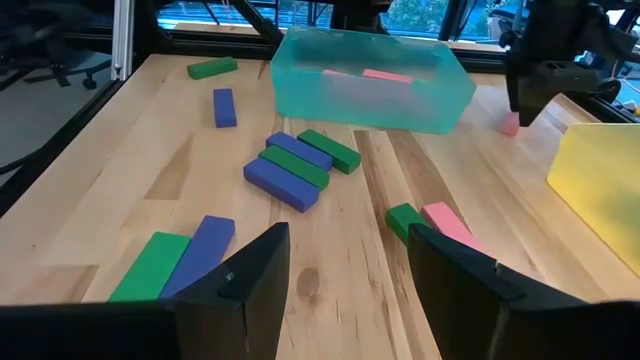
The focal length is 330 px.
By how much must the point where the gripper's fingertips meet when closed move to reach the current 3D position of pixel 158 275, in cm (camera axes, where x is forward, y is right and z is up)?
(11.3, -12.6, -4.7)

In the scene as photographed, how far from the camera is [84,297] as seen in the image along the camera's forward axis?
22.0 cm

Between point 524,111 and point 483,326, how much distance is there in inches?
16.93

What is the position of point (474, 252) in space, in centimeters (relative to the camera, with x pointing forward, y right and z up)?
(8.4, 3.8, -1.9)

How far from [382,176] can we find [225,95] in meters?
0.236

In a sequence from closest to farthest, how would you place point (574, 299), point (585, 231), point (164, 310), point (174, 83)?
point (164, 310) < point (574, 299) < point (585, 231) < point (174, 83)

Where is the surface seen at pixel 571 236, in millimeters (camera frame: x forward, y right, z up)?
(308, 235, -54)

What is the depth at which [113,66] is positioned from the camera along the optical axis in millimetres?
467

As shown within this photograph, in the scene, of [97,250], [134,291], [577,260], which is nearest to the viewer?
[134,291]

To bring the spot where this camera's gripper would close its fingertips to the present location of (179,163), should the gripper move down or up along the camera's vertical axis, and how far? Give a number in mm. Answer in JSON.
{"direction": "up", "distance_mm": 36}

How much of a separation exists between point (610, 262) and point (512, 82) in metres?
0.263

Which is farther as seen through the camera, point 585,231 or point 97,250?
point 585,231

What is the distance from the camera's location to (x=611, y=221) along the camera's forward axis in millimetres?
301

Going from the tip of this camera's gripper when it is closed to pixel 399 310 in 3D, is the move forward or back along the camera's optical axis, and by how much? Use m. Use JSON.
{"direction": "forward", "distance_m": 0.125}

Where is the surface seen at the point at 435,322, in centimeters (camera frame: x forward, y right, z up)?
(8.8, 3.0, -3.9)

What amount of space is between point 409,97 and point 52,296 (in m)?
0.384

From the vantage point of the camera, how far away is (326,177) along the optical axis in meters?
0.320

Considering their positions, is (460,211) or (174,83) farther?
(174,83)

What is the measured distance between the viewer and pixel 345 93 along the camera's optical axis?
15.56 inches

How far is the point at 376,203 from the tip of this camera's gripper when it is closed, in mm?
213

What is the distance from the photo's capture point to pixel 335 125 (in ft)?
1.392

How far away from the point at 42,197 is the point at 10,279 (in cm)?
8.6

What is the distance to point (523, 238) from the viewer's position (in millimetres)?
301

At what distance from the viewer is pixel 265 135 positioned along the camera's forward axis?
39.1 cm

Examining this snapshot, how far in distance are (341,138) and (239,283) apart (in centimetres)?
34.5

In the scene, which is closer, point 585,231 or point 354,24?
point 585,231

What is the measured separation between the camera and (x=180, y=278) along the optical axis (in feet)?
0.726
